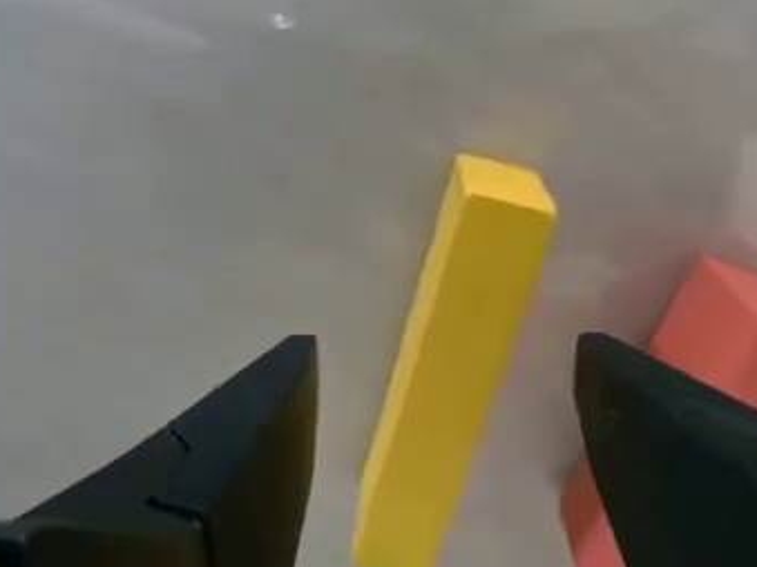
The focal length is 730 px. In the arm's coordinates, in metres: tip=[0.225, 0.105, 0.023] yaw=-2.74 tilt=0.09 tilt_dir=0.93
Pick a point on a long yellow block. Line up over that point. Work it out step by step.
Long yellow block: pixel (454, 362)
Where the gripper would land: (465, 356)
Gap right in the image ≈ -0.002 m
Gap up in the image ≈ -0.001 m
Image right, in the arm's axes = (cos(yaw), sin(yaw)) = (cos(-2.74), sin(-2.74)) = (-0.920, -0.391)
Image up, in the arm's axes = (-sin(yaw), cos(yaw)) = (0.391, -0.920)
Move = gap right × image right + gap up × image up = -0.002 × (-0.920, -0.391) + (-0.001) × (0.391, -0.920) = (0.001, 0.002) m
Goal = tip + move = (0.225, 0.105) + (0.001, 0.002) = (0.226, 0.107) m
Distance to move = √(0.001² + 0.002²) = 0.002 m
Lined up to begin with (within 0.02 m)? 0.002 < 0.02, so yes
